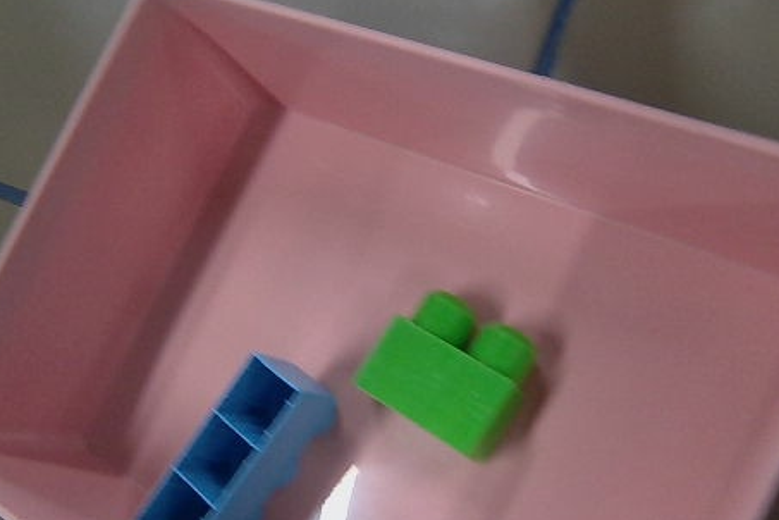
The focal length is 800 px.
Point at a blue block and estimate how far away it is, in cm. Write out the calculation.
Pixel: (245, 455)
Opposite edges: (197, 437), (272, 492)
Apparent size = sqrt((272 - 197)^2 + (492 - 437)^2) = 93 px
Real size ≈ 4.4 cm
Depth = focal length * real size / apparent size = 800 * 4.4 / 93 = 37.8 cm
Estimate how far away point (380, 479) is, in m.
0.38
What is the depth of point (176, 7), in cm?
37.6
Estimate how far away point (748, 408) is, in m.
0.33
